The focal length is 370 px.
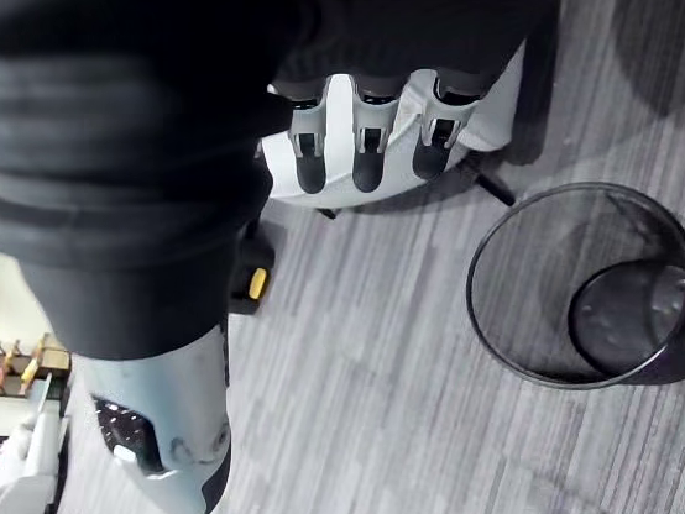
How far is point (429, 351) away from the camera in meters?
0.825

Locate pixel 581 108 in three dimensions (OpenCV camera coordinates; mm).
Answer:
(436, -273, 727)

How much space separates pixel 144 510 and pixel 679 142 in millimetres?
2454

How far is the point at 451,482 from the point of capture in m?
0.700

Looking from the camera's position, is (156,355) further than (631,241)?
No

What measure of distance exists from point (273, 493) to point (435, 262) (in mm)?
832

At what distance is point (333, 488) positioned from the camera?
0.907 m

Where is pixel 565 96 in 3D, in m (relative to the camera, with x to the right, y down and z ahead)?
(0.423, -0.306, 0.755)

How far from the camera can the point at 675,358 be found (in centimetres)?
49.4

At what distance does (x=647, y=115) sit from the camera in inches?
25.37

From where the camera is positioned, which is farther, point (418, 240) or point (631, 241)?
point (418, 240)

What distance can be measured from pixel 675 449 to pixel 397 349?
0.494m

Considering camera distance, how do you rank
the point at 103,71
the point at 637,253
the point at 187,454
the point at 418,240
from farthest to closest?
the point at 418,240
the point at 637,253
the point at 187,454
the point at 103,71

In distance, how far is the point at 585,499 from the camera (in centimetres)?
55.7

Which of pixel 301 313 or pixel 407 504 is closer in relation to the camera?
pixel 407 504

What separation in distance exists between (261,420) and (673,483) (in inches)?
42.14

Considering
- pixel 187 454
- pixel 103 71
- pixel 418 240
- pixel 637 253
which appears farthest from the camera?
pixel 418 240

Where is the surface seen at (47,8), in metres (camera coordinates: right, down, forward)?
(-0.029, -0.025, 0.034)

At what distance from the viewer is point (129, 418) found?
5.6 centimetres

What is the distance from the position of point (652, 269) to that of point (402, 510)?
618 millimetres

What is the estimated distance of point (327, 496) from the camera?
0.918 m

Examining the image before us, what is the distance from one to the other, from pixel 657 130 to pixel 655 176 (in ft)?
0.249

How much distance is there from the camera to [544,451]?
613 millimetres
